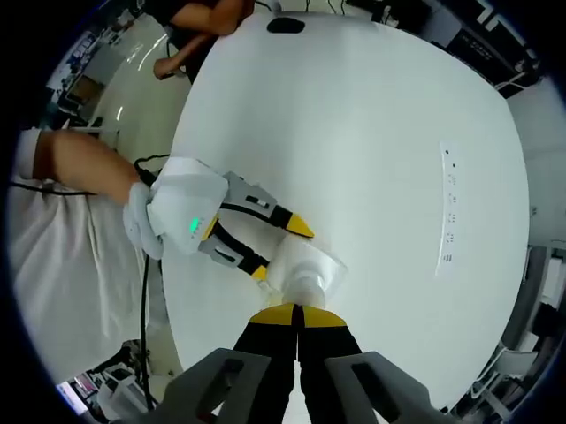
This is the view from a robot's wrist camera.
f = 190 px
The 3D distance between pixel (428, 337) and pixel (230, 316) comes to 46.2 centimetres.
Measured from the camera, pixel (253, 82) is 31.1 centimetres away.
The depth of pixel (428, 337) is 29.1 centimetres.
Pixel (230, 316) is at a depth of 31.2 centimetres.
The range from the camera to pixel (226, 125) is 31.4 centimetres.
